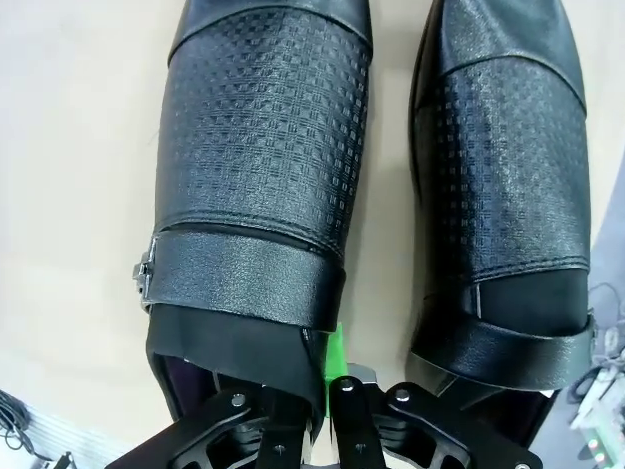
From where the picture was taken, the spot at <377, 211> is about 178 millimeters away.
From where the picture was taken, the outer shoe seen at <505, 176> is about 109 millimeters away.
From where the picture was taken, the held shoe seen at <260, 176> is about 104 millimeters away.
